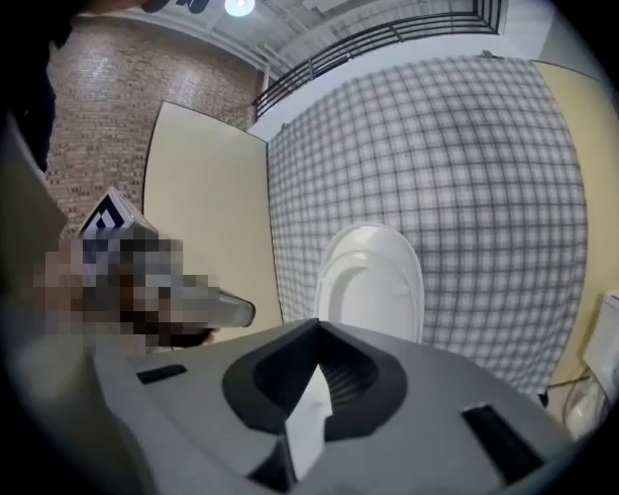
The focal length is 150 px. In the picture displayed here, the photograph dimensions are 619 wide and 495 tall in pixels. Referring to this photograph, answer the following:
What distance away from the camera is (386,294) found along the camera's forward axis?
43.6 cm

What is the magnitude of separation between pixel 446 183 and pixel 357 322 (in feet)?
2.019

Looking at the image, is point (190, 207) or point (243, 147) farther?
point (243, 147)

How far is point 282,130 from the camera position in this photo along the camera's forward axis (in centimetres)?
102.0

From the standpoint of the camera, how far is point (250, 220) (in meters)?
1.094

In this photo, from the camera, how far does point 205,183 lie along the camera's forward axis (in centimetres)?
82.3

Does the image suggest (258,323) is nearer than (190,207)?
No

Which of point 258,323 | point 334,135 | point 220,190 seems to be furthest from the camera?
point 258,323

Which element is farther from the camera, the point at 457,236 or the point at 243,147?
the point at 243,147

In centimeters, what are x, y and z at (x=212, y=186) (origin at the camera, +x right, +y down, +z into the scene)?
(-63.1, -39.3, 86.1)

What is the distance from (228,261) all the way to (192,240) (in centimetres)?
26.9

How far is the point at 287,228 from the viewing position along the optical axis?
107.7cm

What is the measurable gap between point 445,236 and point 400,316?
0.355 meters

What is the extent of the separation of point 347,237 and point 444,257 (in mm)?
390

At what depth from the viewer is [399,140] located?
0.497 meters

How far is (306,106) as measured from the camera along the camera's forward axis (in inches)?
31.67

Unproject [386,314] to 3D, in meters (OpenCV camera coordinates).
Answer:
(0.242, 0.215, 0.430)

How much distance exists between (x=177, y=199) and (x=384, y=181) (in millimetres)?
1085

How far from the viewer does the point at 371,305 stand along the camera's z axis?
47.0 cm

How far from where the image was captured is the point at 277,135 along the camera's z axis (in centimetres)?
107.0

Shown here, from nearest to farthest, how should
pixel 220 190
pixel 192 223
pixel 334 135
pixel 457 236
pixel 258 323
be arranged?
1. pixel 457 236
2. pixel 334 135
3. pixel 192 223
4. pixel 220 190
5. pixel 258 323

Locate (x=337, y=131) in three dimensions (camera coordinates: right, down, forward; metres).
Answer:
(0.144, -0.607, 0.677)

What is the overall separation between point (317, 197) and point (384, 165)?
392 millimetres
